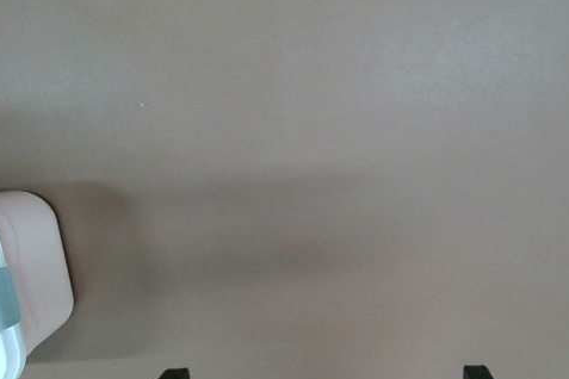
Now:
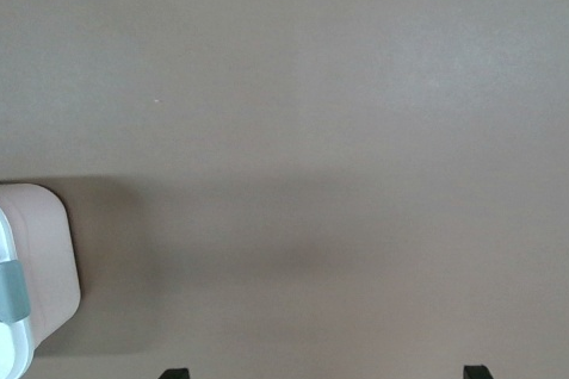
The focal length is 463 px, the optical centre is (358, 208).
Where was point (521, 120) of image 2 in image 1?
[507, 113]
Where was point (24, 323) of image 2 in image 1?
[15, 329]
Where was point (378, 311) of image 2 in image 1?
[370, 308]
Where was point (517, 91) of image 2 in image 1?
[502, 83]
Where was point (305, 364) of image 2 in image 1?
[300, 362]
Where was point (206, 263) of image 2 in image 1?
[198, 265]
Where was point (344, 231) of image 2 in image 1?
[333, 229]
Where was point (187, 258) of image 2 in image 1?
[179, 260]
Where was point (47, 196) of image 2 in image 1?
[36, 202]
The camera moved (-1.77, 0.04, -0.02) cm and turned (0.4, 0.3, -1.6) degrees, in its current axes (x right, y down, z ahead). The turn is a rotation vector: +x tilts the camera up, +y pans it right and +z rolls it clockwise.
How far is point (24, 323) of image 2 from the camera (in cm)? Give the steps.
Match in image 1: (15, 329)
Lens distortion: small
With the camera's turn undone = (15, 329) rotated by (-0.4, -0.3, 1.6) degrees = (7, 323)
Shift in x = 7 - 24 = -17 px
Pixels from centre = 7 - 358 = -351 px
Depth = (focal length × move right - pixels from centre × move ahead) / shift = (463 × (-1.77) - (-351) × (-0.02)) / (-17) = (-819.51 - 7.02) / (-17) = -826.53 / (-17) = 48.6 cm
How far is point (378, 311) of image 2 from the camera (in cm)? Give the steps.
Match in image 1: (370, 308)
Lens distortion: small
With the camera's turn undone = (370, 308) rotated by (-0.4, -0.3, 1.6) degrees = (365, 312)
Shift in x = 365 - 378 = -13 px
Pixels from centre = 365 - 358 = 7 px
Depth = (focal length × move right - pixels from centre × move ahead) / shift = (463 × (-1.77) - 7 × (-0.02)) / (-13) = (-819.51 - (-0.14)) / (-13) = -819.37 / (-13) = 63.0 cm
